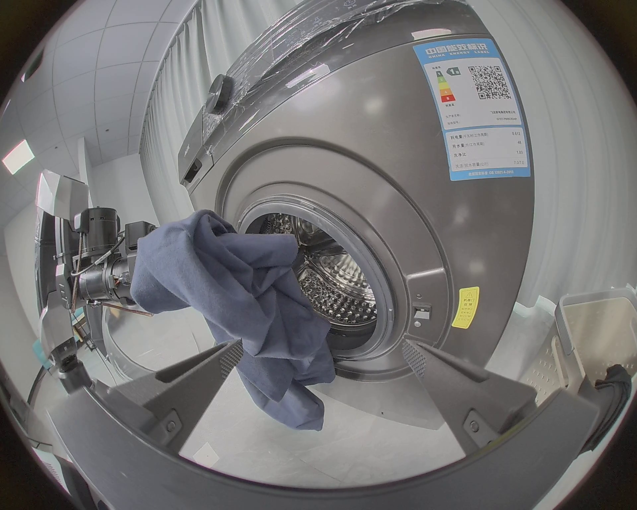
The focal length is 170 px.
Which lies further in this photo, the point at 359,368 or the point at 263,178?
the point at 359,368

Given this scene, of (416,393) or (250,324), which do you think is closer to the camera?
(250,324)

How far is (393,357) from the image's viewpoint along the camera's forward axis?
0.23 meters

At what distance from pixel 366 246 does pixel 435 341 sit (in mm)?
148

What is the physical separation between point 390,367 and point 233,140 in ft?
1.38

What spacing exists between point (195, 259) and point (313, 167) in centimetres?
13.9

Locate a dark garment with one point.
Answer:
[613, 395]

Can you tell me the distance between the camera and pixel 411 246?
0.493ft

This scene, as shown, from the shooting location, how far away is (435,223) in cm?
12.5

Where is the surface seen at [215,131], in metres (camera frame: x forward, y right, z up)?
(0.200, -0.154, 0.183)

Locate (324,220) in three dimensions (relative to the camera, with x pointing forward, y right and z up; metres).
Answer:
(0.187, 0.006, 0.037)

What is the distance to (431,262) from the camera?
14.4 centimetres

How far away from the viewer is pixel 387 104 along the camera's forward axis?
100 mm

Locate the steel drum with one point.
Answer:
(332, 279)

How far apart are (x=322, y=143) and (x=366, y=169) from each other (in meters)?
0.05

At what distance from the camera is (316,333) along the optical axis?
0.21 metres

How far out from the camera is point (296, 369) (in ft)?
0.74

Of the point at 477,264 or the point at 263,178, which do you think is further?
the point at 263,178

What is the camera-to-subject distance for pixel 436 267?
0.467ft
